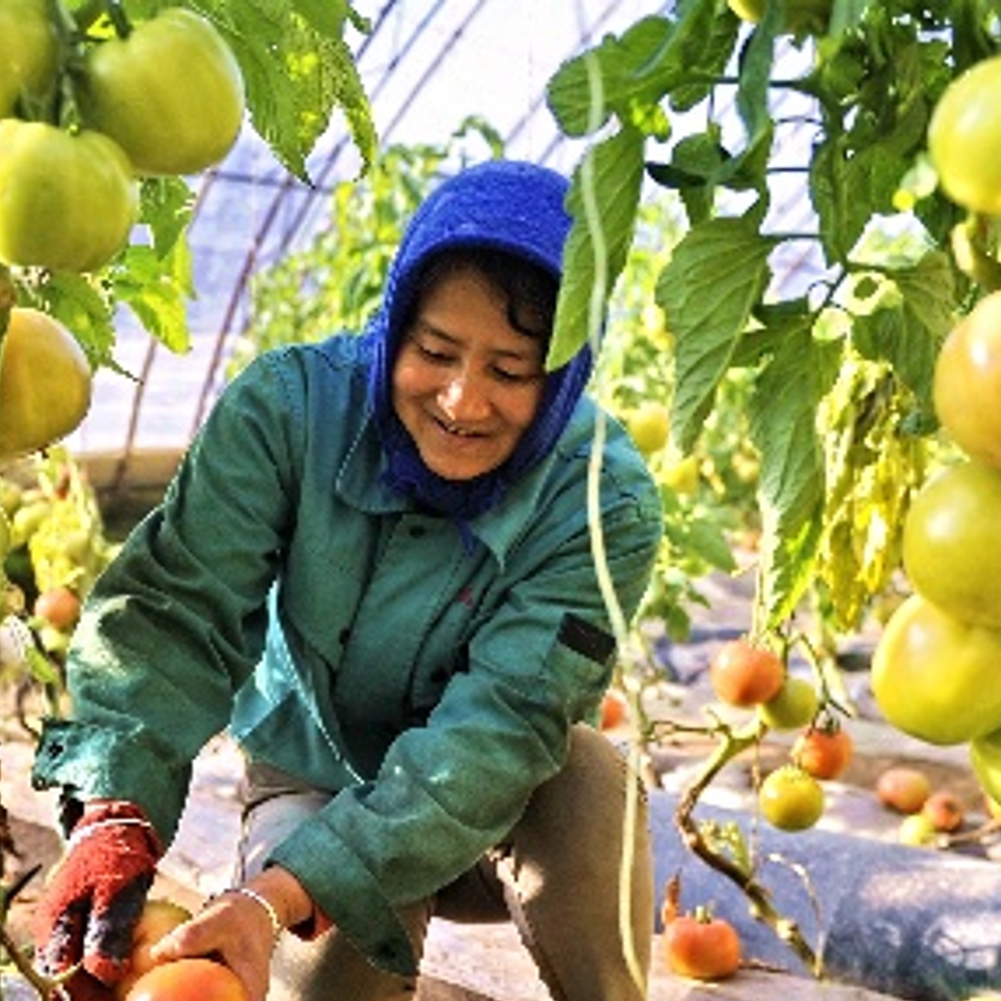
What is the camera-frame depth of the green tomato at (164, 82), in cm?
92.7
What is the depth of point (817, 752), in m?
2.828
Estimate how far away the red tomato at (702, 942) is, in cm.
257.6
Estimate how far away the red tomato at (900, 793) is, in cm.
391.5
